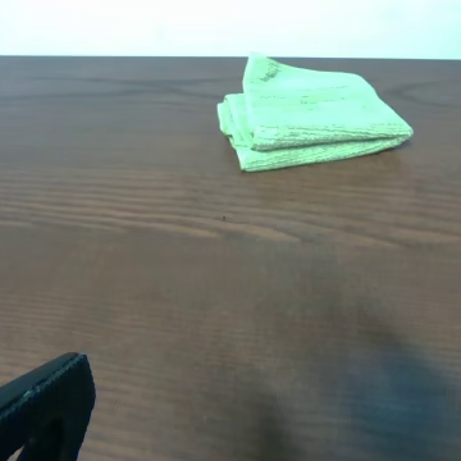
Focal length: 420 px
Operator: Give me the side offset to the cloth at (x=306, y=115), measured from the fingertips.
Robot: 25 millimeters right
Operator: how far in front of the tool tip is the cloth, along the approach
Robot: ~314 millimeters
